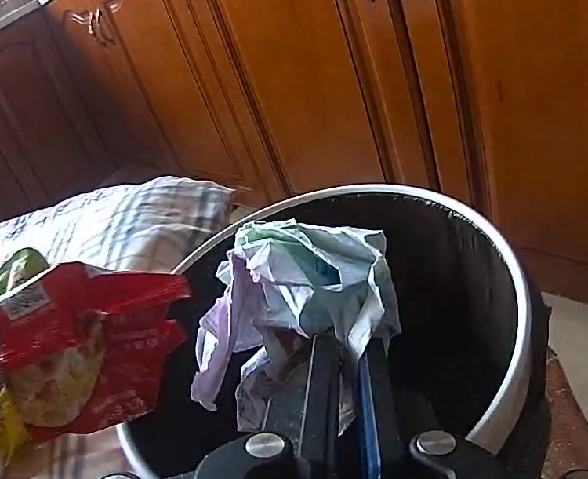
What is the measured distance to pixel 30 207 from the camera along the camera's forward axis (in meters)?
1.542

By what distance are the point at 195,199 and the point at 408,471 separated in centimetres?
37.3

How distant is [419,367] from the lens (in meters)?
0.281

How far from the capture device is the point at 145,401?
16.9 cm

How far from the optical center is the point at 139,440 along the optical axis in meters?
0.200

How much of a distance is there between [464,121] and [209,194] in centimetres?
38.0

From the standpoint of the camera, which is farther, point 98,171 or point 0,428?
point 98,171

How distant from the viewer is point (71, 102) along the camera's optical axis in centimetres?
154.3

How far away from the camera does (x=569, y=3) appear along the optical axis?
0.409 metres

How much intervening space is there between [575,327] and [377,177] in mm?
424

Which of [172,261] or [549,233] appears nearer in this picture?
[172,261]

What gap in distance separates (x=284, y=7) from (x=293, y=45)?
0.220ft

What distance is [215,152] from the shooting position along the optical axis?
114.5cm

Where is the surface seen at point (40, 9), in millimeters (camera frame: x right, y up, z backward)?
(-894, 773, -1359)

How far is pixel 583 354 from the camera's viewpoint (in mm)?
639

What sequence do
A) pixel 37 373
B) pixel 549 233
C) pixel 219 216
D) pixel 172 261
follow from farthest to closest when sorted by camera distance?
1. pixel 549 233
2. pixel 219 216
3. pixel 172 261
4. pixel 37 373

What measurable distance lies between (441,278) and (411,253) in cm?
2.3

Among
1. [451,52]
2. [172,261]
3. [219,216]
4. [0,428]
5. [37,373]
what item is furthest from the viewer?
[451,52]

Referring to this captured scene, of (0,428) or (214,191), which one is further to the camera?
(214,191)

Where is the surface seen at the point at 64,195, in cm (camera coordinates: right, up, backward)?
(-84.3, 15.2, -162.2)

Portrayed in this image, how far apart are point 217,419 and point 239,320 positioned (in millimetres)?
161

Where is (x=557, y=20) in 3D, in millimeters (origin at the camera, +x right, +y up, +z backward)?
(284, 241, -433)

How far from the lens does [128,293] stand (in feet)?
0.534
